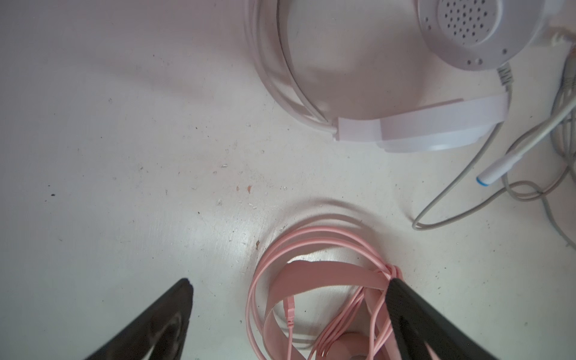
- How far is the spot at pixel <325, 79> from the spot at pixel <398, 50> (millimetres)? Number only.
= 85
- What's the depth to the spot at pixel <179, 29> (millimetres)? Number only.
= 183
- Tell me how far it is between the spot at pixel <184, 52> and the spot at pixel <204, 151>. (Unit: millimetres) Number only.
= 86
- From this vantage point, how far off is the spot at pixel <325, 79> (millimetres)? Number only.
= 209
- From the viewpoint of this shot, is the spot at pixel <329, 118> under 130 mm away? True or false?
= false
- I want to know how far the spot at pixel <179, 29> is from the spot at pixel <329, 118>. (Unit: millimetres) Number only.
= 161
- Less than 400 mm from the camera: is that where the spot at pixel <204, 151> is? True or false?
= true
